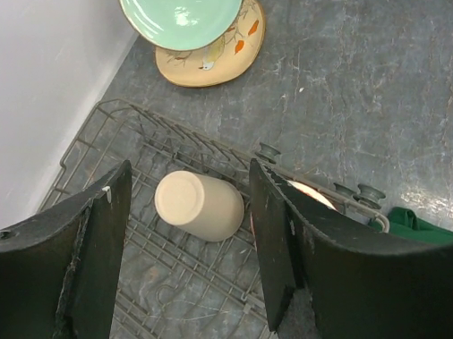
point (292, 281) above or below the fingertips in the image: below
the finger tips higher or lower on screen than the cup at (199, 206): higher
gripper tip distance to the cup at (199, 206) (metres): 0.238
